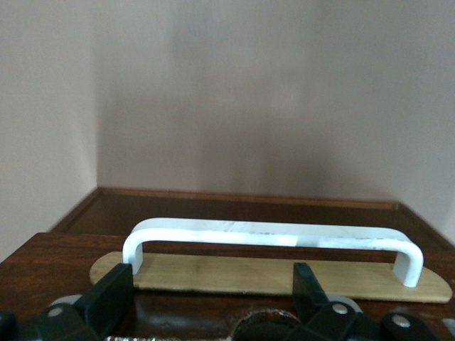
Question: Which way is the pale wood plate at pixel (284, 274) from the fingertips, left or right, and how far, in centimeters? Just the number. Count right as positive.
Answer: 4

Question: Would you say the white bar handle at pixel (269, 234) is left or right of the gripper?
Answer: right

